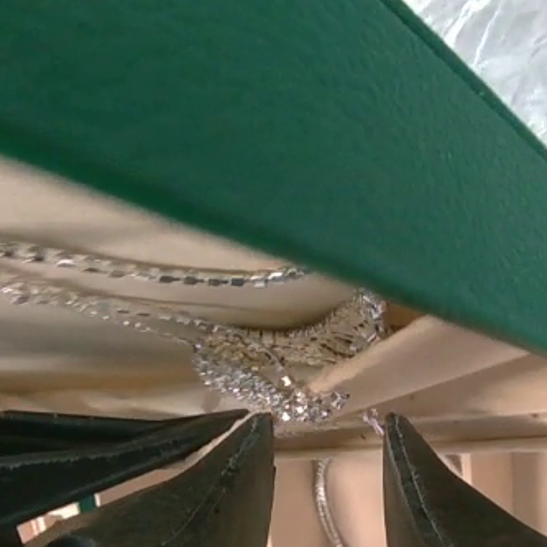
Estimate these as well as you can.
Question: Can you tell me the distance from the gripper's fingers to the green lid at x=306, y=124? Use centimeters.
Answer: 10.9

